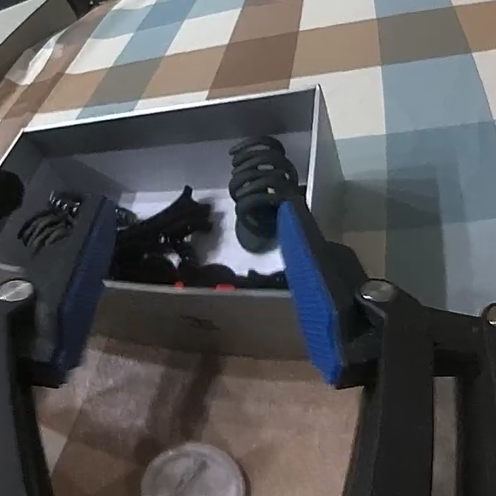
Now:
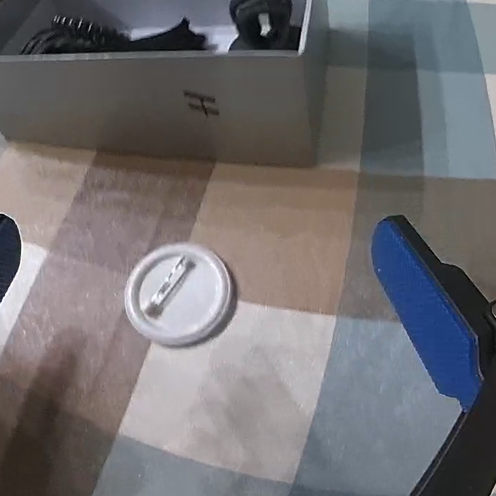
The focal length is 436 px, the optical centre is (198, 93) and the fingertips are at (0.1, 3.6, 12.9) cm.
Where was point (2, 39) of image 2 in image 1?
out of view
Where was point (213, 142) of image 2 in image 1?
[220, 344]
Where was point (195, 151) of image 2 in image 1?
[203, 348]
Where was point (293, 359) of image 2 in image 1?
out of view
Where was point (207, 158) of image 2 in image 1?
[217, 353]
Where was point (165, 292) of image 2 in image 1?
[180, 489]
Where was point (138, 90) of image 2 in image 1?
[139, 312]
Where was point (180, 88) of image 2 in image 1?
[179, 313]
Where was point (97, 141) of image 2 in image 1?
[105, 332]
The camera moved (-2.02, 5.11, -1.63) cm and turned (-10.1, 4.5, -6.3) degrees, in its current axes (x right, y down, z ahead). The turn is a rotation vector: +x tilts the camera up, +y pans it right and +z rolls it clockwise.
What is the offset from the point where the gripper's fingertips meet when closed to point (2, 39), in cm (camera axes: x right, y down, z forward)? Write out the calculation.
Same point in image 1: out of view, so can't triangulate
Estimated depth ≈ 24.3 cm
Right of the camera ≈ -11.9 cm
Down from the camera ≈ -3.3 cm
From the fingertips = (right, down, depth) - fingertips = (-11.9, -3.3, 24.3) - (0.1, 3.6, 12.9) = (-12.0, -6.9, 11.4) cm
If I closed now, would that point be between the fingertips? no
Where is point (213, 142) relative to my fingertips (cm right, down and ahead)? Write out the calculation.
Same point in image 1: (220, 344)
Lens distortion: too large to triangulate
Estimated depth ≈ 18.6 cm
Right of the camera = (x - centre x) · depth / focal length = (213 - 198) · 18.6 / 436 = 0.6 cm
Down from the camera = (y - centre y) · depth / focal length = (142 - 93) · 18.6 / 436 = 2.1 cm
From the fingertips = (right, down, depth) - fingertips = (0.6, 2.1, 18.6) - (0.1, 3.6, 12.9) = (0.5, -1.5, 5.7) cm
If I closed now, would that point be between the fingertips? no
